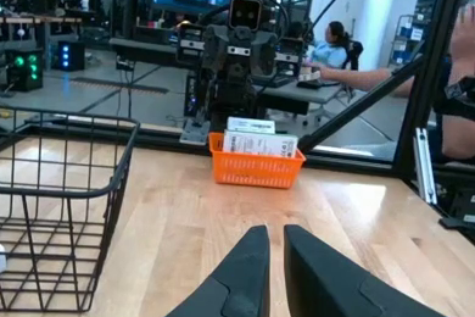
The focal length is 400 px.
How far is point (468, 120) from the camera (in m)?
0.761
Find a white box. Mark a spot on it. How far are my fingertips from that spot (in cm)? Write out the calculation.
Where the fingertips would meet: pixel (273, 238), depth ≈ 11.0 cm
White box: pixel (275, 145), depth ≈ 62.7 cm
Forward = object depth - fingertip depth = 62.7 - 11.0 = 51.7 cm
Right of the fingertips ≈ 5.1 cm
Down from the fingertips ≈ -5.6 cm
Straight-line distance = sqrt(forward^2 + right^2 + down^2) = sqrt(51.7^2 + 5.1^2 + (-5.6)^2) = 52.3 cm
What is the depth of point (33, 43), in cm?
395.8
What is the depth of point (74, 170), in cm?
59.2
